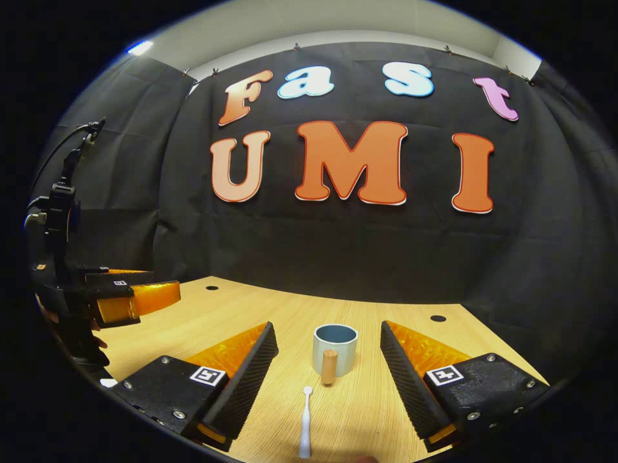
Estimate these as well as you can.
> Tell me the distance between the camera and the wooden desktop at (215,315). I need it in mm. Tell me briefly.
The camera is 486 mm from the wooden desktop at (215,315).
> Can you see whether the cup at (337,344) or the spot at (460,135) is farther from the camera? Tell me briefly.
Farther: the spot at (460,135)
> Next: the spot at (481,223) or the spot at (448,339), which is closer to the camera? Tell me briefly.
Closer: the spot at (448,339)
